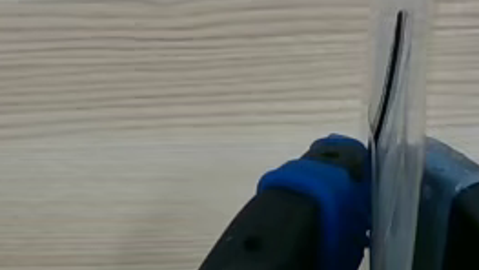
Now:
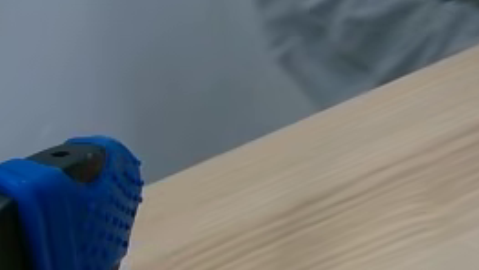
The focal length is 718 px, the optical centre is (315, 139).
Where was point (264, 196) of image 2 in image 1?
out of view
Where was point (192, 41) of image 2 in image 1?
out of view
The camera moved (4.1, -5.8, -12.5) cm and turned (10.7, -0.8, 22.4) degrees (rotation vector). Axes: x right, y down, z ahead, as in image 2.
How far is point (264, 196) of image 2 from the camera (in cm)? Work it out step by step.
Match in image 1: out of view, so can't triangulate
Depth by eye ≈ 47.3 cm
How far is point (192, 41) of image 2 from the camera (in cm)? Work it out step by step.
Match in image 1: out of view, so can't triangulate
Depth by eye ≈ 90.5 cm
